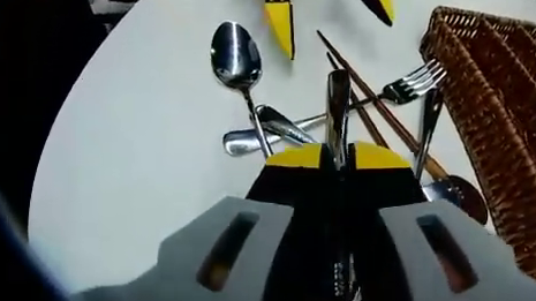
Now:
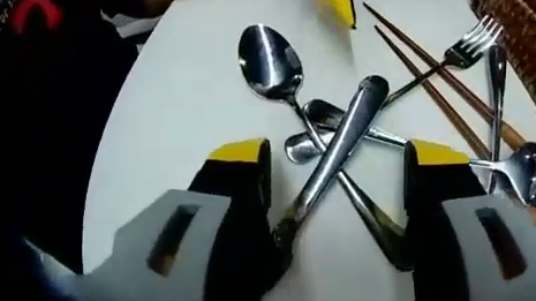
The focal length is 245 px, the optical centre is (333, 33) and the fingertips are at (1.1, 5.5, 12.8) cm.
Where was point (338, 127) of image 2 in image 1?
[281, 133]
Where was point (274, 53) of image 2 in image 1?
[240, 47]
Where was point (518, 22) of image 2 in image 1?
[459, 68]
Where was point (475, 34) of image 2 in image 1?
[416, 76]
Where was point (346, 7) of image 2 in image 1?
[287, 42]
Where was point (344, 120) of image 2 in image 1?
[286, 129]
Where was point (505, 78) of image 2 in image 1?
[437, 118]
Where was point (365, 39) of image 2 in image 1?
[312, 64]
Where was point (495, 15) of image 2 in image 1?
[440, 59]
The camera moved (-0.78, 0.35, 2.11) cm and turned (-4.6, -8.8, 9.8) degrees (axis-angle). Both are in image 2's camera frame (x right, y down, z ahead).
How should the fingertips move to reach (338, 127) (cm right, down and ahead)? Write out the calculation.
Same point in image 1: (281, 133)
Lens distortion: too large to triangulate
Depth ≈ 13.9 cm
Right of the camera ≈ 0.3 cm
Down from the camera ≈ 5.6 cm
From the fingertips = (right, down, depth) - fingertips = (0.3, 5.6, 13.9) - (1.1, 5.5, 12.8) = (-0.8, 0.1, 1.1) cm
Between the fingers? maybe
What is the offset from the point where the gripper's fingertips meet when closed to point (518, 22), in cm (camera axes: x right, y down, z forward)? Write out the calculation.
Same point in image 1: (459, 68)
Lens distortion: too large to triangulate
Depth ≈ 16.0 cm
Right of the camera ≈ 15.2 cm
Down from the camera ≈ -0.9 cm
From the fingertips = (right, down, depth) - fingertips = (15.2, -0.9, 16.0) - (1.1, 5.5, 12.8) = (14.1, -6.4, 3.2) cm
Between the fingers? no
